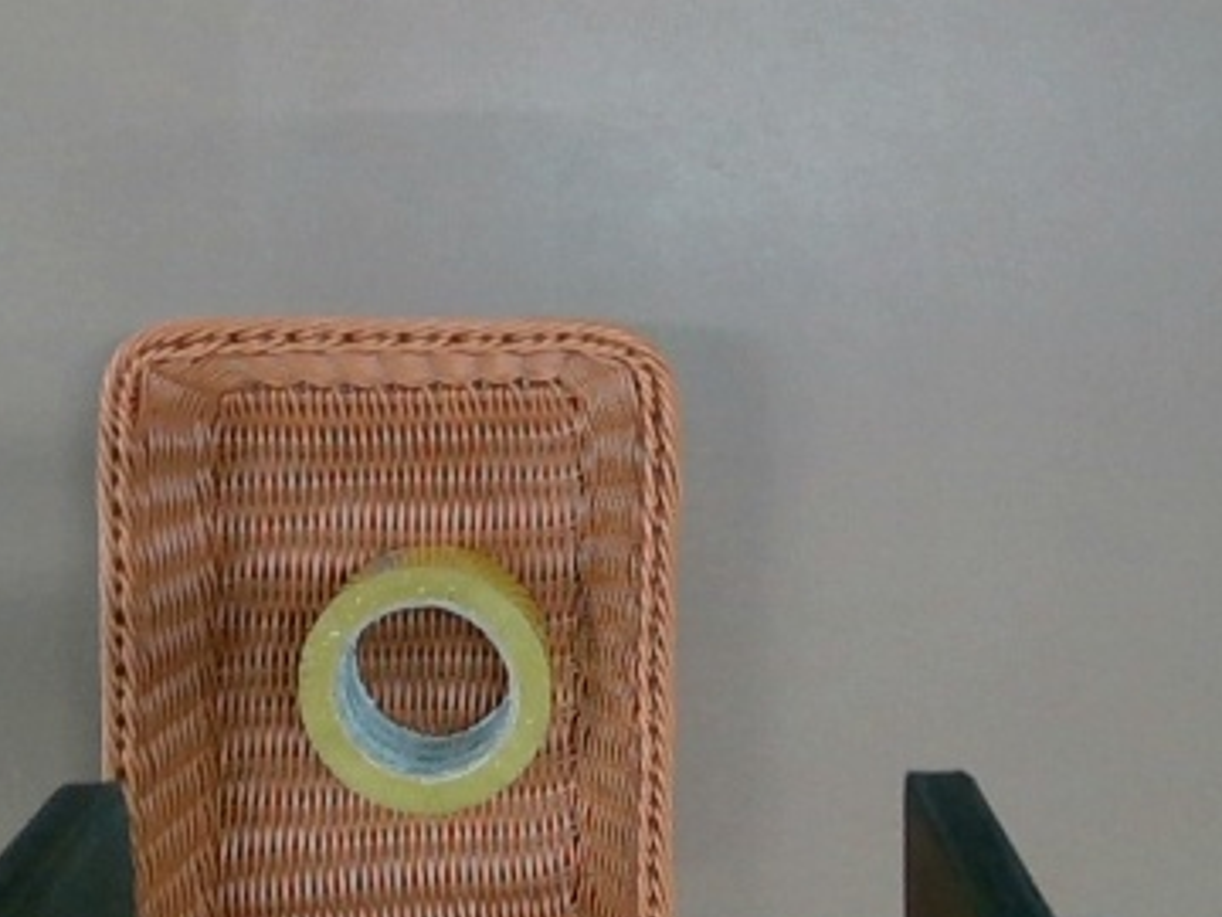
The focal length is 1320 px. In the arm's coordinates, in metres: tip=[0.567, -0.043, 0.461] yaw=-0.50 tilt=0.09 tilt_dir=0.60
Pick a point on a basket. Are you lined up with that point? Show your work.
Basket: pixel (650, 623)
Spot straight below the gripper: (534, 415)
Error right in the picture: about 0.049 m
Error up in the picture: about -0.085 m
Picture right, in the arm's axes = (cos(yaw), sin(yaw)) = (cos(-0.50), sin(-0.50)) = (0.878, -0.479)
Picture up, in the arm's axes = (-sin(yaw), cos(yaw)) = (0.479, 0.878)
Move = error right * picture right + error up * picture up = 0.049 * (0.878, -0.479) + (-0.085) * (0.479, 0.878) = (0.002, -0.098) m
New position = tip + move = (0.567, -0.043) + (0.002, -0.098) = (0.569, -0.141) m
Length of the move = sqrt(0.002^2 + (-0.098)^2) = 0.098 m
Lined up (within 0.02 m)? 0.098 >= 0.02, so no
